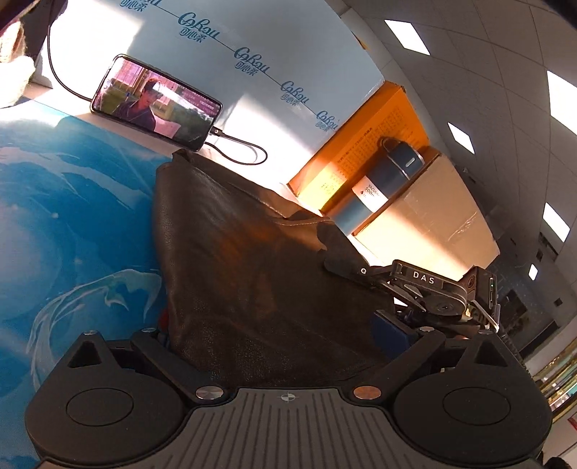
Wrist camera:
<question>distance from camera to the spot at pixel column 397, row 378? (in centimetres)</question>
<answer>Depth: 6.6 centimetres.</answer>
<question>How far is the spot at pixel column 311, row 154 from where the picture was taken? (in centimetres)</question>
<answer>Looks like 46.5 centimetres.</answer>
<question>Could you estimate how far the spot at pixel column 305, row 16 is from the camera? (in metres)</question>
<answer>The depth is 0.255 metres.</answer>
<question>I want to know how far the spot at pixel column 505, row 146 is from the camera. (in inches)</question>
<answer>Its depth is about 104.2 inches.</answer>
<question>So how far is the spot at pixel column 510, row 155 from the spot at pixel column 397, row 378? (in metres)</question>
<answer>Somewhere around 4.266 metres.</answer>
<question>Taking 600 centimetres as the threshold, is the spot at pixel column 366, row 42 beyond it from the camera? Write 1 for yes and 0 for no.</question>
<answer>0</answer>
